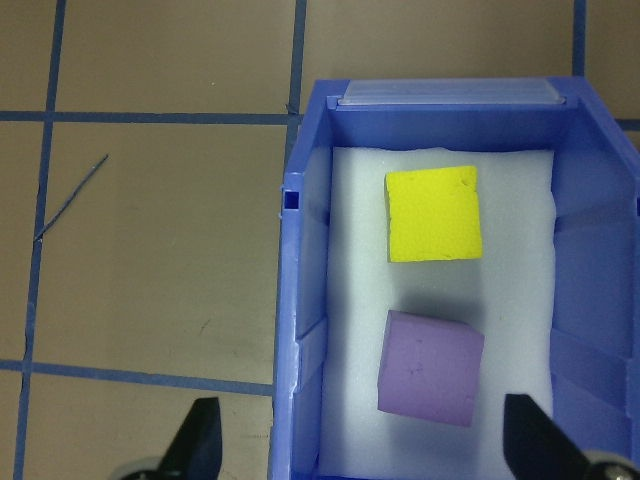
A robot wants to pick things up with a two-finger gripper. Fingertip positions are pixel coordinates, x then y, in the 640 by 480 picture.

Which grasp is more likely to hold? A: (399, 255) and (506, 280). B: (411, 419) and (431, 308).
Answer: B

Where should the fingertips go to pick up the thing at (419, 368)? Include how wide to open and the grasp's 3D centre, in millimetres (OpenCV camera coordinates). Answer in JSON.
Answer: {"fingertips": [[368, 353], [485, 374]], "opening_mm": 80, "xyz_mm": [70, 85, 320]}

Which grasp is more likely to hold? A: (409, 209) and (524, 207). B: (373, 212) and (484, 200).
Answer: B

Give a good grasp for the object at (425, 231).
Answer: [[372, 223], [485, 216]]

